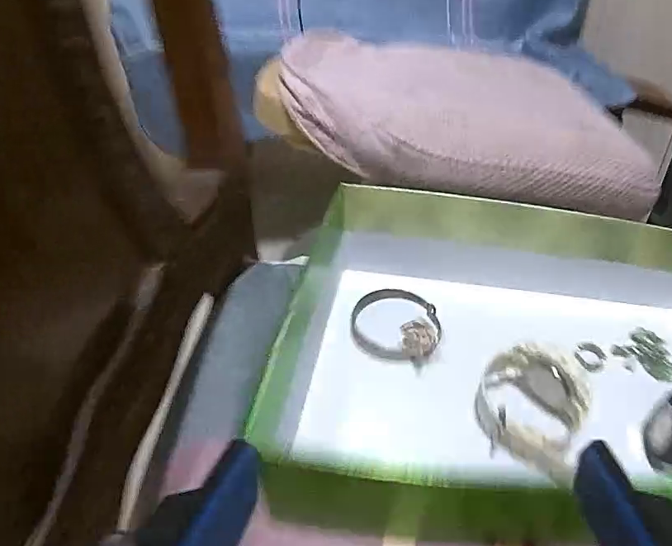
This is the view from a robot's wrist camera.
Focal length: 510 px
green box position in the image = (498,515)
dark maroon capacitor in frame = no
